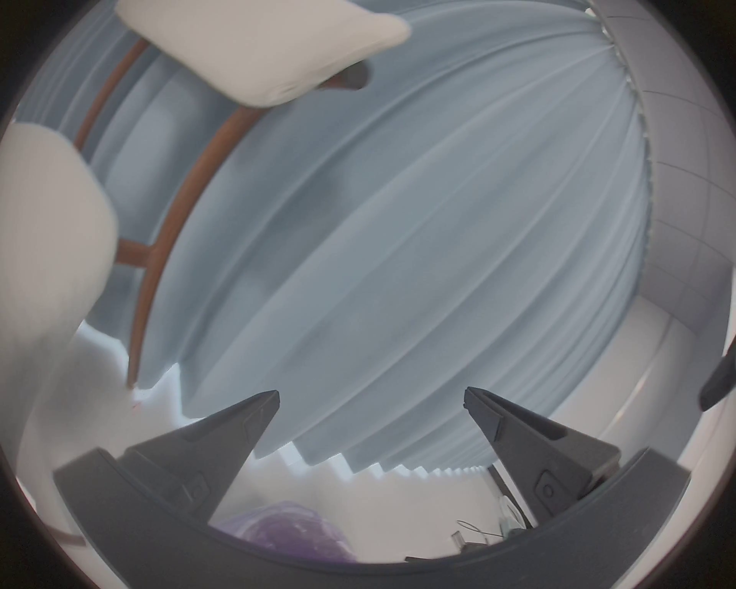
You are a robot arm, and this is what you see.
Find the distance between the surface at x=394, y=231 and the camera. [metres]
0.306

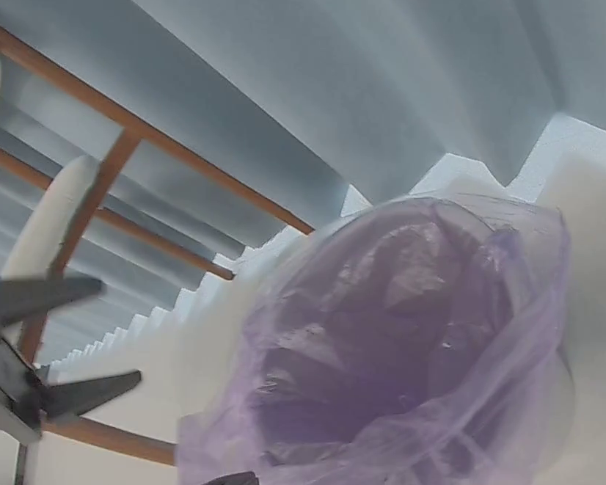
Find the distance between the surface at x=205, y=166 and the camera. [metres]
0.589

